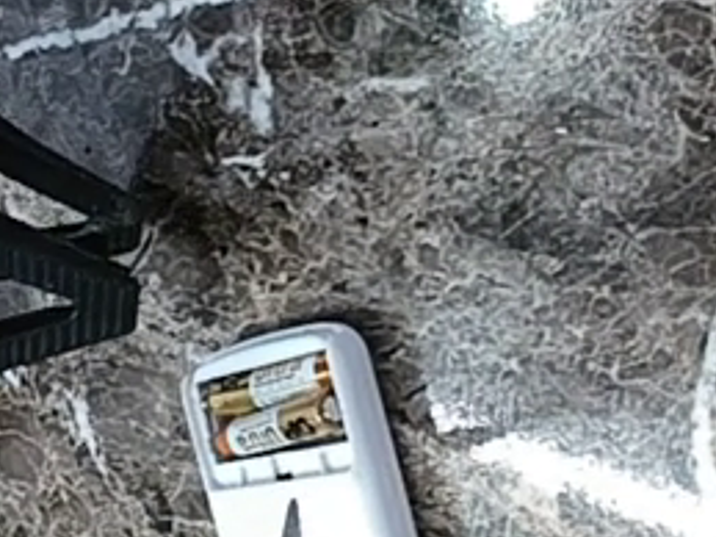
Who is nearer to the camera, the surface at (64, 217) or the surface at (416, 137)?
The surface at (416, 137)
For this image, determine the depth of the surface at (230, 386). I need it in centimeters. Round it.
23 cm
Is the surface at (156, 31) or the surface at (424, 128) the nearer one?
The surface at (424, 128)
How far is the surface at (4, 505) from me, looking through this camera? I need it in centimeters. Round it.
33 cm
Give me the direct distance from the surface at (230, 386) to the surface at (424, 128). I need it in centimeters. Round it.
8 cm
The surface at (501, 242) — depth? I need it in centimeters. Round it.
20 cm
